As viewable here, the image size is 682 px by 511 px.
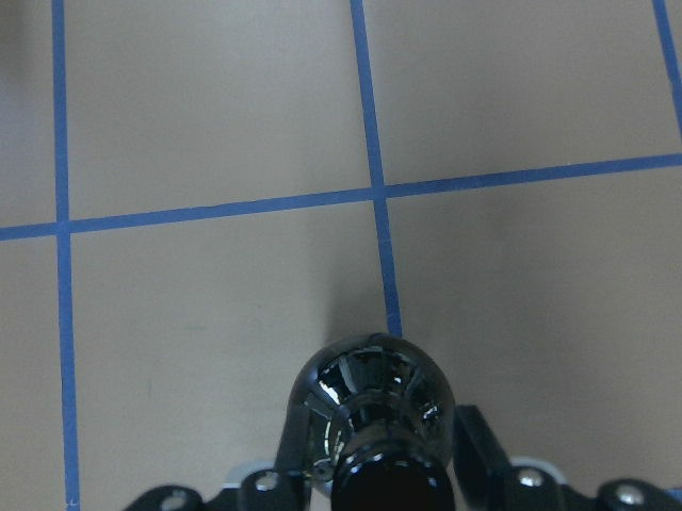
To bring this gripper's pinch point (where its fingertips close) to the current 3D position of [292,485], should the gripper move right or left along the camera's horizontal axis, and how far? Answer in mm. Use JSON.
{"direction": "left", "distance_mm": 24}

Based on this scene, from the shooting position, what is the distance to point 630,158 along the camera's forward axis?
0.378 m

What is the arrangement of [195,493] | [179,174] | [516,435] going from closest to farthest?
[195,493] < [516,435] < [179,174]

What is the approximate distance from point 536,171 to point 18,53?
42.0cm

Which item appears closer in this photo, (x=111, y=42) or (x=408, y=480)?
(x=408, y=480)

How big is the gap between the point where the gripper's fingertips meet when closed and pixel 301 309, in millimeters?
210

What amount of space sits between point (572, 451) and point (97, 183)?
404 mm

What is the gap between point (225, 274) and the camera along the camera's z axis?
1.208ft

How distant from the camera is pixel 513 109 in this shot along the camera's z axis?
38.3cm

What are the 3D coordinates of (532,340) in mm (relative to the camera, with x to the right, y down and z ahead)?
(137, 63, 361)

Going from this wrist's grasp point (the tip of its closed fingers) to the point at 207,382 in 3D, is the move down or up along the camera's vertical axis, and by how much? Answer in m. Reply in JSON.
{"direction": "down", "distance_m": 0.035}

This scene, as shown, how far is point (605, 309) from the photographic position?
1.192 ft

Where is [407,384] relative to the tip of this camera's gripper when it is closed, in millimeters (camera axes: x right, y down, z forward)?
(12, -9, 27)

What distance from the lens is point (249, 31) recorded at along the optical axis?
394 mm

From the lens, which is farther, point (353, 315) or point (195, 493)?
point (353, 315)

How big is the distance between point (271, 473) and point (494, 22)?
15.36 inches

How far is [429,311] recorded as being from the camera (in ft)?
1.194

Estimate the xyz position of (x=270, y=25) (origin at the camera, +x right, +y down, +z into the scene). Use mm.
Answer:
(-60, -184, 394)

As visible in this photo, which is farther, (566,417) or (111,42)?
(111,42)

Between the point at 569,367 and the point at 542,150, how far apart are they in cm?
16.4

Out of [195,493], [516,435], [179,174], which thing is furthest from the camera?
[179,174]

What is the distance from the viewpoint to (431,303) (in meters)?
0.365

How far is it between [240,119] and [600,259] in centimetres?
29.4

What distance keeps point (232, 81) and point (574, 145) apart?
10.66 inches

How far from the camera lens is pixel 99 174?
14.92 inches

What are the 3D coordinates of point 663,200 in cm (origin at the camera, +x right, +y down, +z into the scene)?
(24.1, -4.1, 37.3)

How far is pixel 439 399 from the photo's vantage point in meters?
0.197
